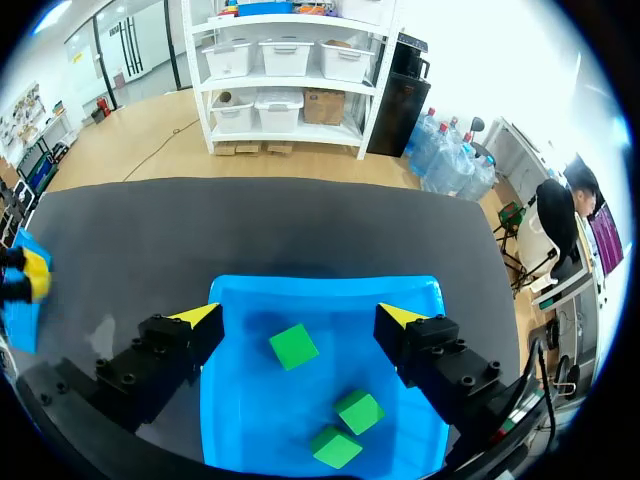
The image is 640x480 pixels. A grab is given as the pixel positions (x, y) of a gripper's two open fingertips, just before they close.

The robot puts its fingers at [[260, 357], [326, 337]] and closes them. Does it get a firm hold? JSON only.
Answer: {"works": true}

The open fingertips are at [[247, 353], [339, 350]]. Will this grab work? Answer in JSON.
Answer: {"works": true}

